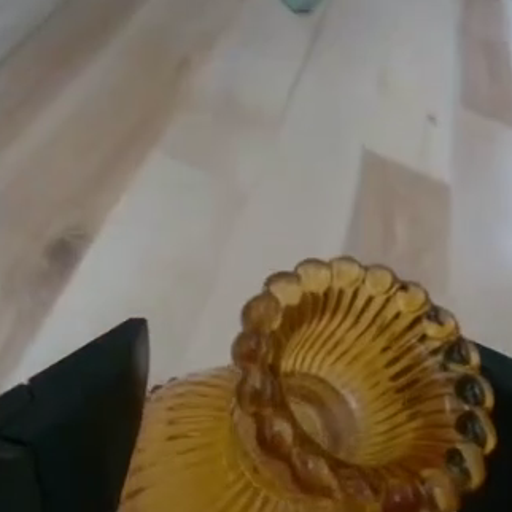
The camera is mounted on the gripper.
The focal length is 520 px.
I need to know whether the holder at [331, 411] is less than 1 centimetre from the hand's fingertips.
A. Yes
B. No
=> B
